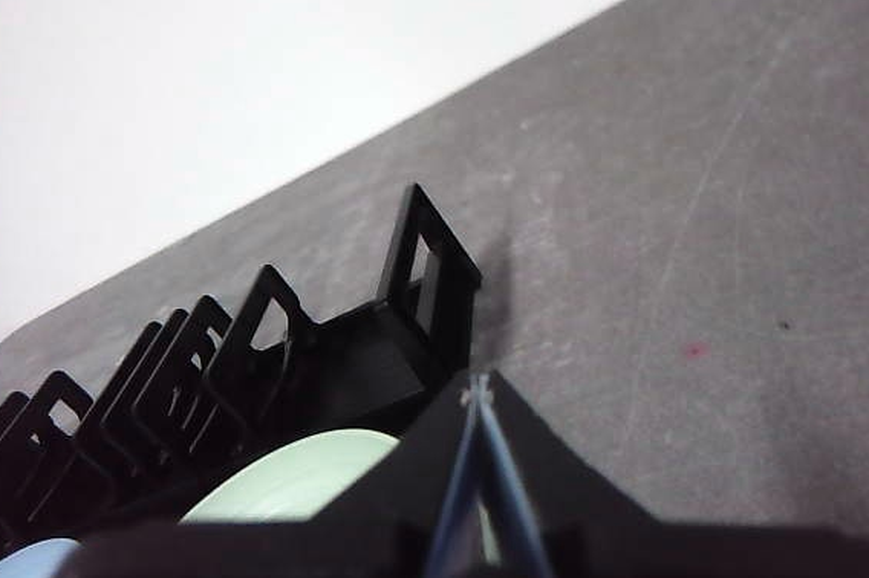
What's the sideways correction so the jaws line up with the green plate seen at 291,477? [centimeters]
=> About 8.3 centimeters left, I think.
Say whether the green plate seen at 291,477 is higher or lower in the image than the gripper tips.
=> In the image, the green plate seen at 291,477 appears lower than the gripper tips.
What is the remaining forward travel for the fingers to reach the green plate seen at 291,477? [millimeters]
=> Close to 136 millimeters.
